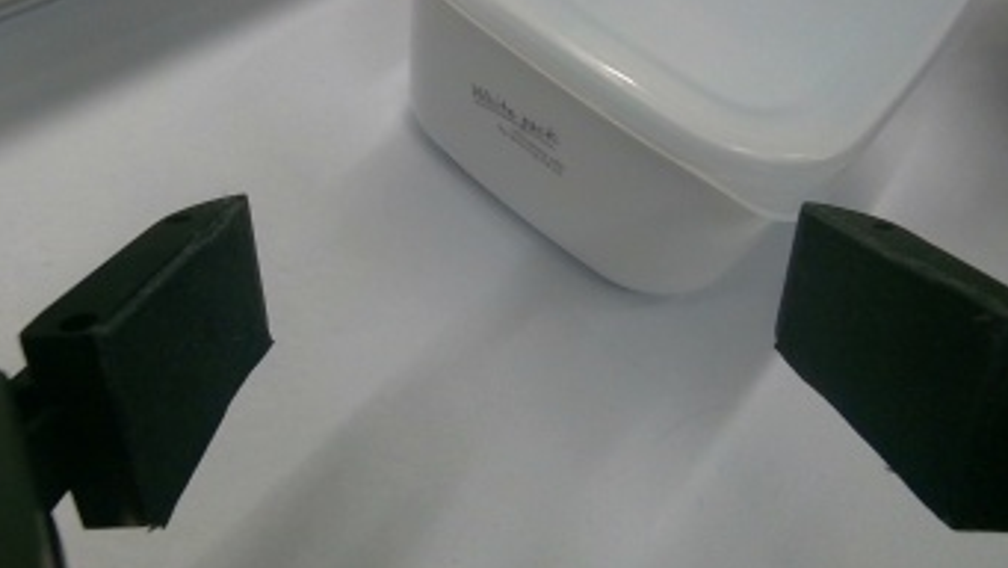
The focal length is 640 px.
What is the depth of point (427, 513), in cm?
13.5
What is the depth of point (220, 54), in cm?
19.7
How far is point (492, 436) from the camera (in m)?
0.145
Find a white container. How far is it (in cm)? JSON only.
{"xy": [725, 102], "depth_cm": 12.0}
